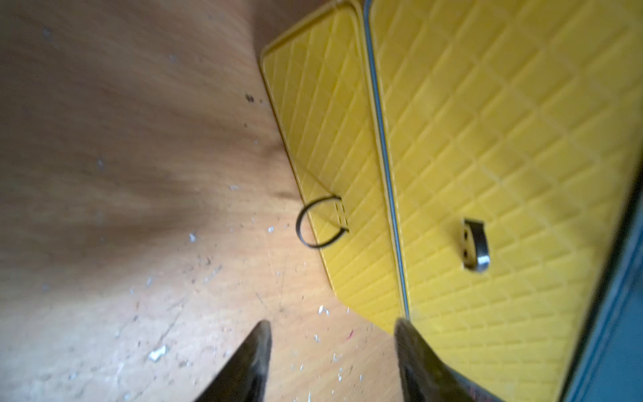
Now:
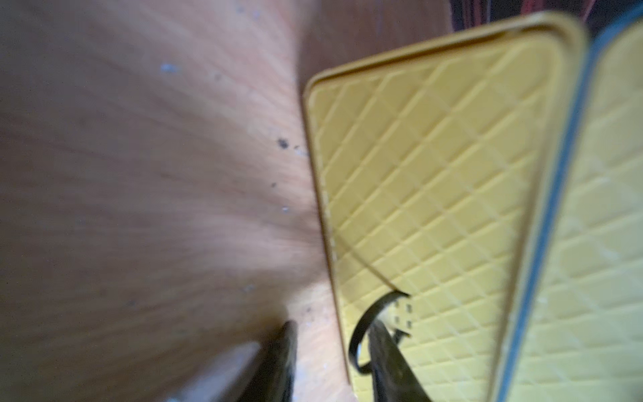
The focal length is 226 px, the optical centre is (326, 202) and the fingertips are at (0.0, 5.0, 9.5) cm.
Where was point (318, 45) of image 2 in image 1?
[272, 28]
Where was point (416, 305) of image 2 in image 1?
[345, 205]
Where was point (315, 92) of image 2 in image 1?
[264, 62]
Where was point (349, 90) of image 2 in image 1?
[280, 56]
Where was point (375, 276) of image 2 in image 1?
[322, 187]
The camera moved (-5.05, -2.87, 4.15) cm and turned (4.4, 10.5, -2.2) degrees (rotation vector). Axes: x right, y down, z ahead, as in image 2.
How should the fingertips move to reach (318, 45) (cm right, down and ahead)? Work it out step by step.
Same point in image 1: (272, 28)
Lens distortion: small
Without the rotation = (272, 28) rotated by (-4.4, -10.5, 2.2) degrees = (237, 42)
Parallax in x = 237 - 318 = -81 px
Pixels from centre = 237 - 326 = -89 px
Depth = (focal length * move right - pixels from centre * move ahead) / parallax = (226 * (-5.05) - (-89) * 4.15) / (-81) = (-1141.3 - (-369.35)) / (-81) = -771.95 / (-81) = 9.5 cm
Right of the camera: about -0.4 cm
Down from the camera: about -6.2 cm
From the fingertips = (right, down, depth) - fingertips = (-0.4, -6.2, 9.5) - (0.0, 5.0, 9.5) = (-0.4, -11.2, 0.0) cm
Between the fingers? no
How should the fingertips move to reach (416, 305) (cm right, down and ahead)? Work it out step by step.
Same point in image 1: (345, 205)
Lens distortion: small
Without the rotation = (345, 205) rotated by (-4.4, -10.5, 2.2) degrees = (303, 222)
Parallax in x = 303 - 416 = -113 px
Pixels from centre = 303 - 326 = -23 px
Depth = (focal length * move right - pixels from centre * move ahead) / parallax = (226 * (-5.05) - (-23) * 4.15) / (-113) = (-1141.3 - (-95.45)) / (-113) = -1045.85 / (-113) = 9.3 cm
Right of the camera: about 3.7 cm
Down from the camera: about 4.0 cm
From the fingertips = (right, down, depth) - fingertips = (3.7, 4.0, 9.3) - (0.0, 5.0, 9.5) = (3.7, -1.0, -0.2) cm
Between the fingers? maybe
